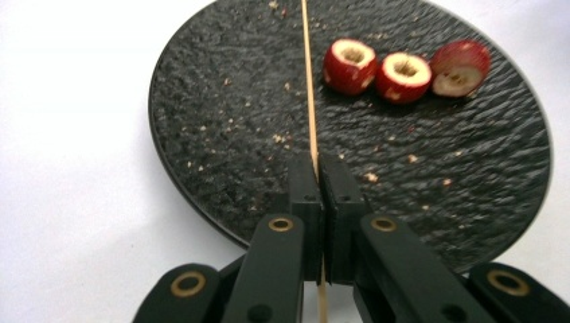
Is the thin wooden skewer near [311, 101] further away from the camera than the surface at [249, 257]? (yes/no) Yes.
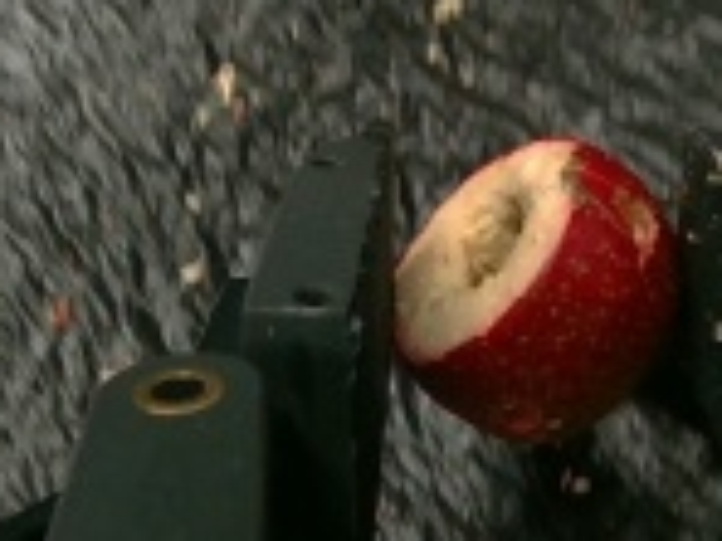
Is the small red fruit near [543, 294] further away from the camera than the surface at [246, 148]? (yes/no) No.
